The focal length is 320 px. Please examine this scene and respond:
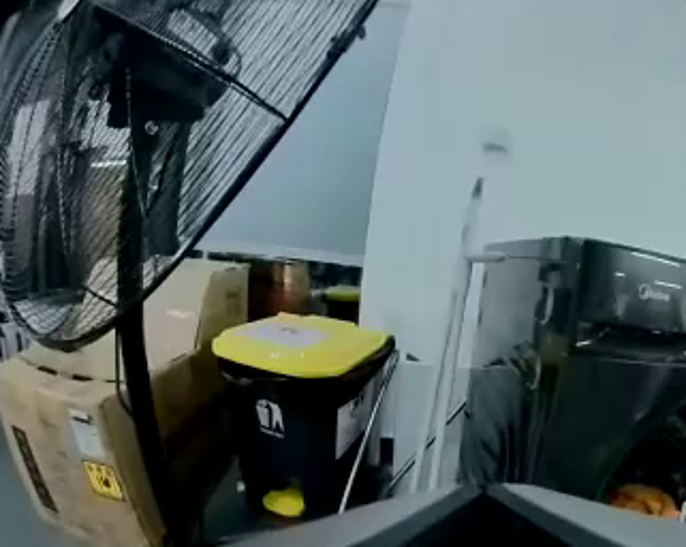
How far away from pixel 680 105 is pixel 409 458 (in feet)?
5.819

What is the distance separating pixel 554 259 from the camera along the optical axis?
33.9 centimetres

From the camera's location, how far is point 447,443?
809 millimetres

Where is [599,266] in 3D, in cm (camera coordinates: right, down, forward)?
(26.4, -1.8, 26.8)

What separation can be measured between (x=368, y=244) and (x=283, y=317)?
348 mm

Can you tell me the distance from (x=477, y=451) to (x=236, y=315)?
2.949 feet

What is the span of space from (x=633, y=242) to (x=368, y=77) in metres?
1.286

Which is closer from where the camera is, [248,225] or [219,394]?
[219,394]

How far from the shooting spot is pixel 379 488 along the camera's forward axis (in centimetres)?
84.1

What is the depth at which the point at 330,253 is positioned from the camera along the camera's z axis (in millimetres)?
1432

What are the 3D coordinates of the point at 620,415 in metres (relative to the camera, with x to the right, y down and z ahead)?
(0.317, 0.166, 0.257)

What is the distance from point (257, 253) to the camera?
1.499m

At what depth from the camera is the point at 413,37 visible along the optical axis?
98.8 centimetres

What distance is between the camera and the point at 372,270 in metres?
1.031

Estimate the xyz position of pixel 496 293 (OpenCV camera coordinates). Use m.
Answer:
(0.301, 0.035, 0.591)

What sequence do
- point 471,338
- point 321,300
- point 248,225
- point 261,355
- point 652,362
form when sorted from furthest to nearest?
point 321,300
point 248,225
point 471,338
point 261,355
point 652,362

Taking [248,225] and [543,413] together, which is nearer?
[543,413]

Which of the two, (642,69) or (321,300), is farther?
(321,300)

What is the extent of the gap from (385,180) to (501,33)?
0.682 meters

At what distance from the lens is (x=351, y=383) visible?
0.782m

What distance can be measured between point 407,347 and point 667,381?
81.2cm

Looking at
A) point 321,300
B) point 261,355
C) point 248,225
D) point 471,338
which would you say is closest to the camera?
point 261,355

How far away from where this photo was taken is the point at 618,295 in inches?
10.28
